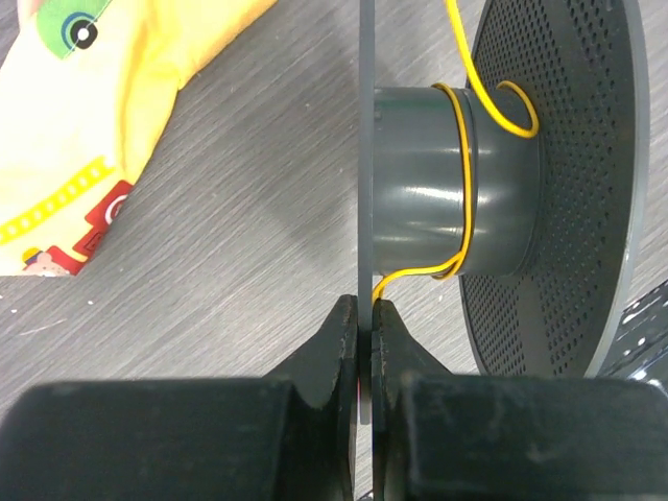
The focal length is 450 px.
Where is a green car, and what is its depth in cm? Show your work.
Position in the image: (70, 28)
Endpoints: (38, 29), (97, 29)
Size in the image = 97 - 38 = 59 px
Actual size: about 3.5 cm
Depth = focal length * actual size / size in the image = 450 * 3.5 / 59 = 26.7 cm
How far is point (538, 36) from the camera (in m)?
0.153
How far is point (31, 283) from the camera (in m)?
0.337
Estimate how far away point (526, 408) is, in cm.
3.3
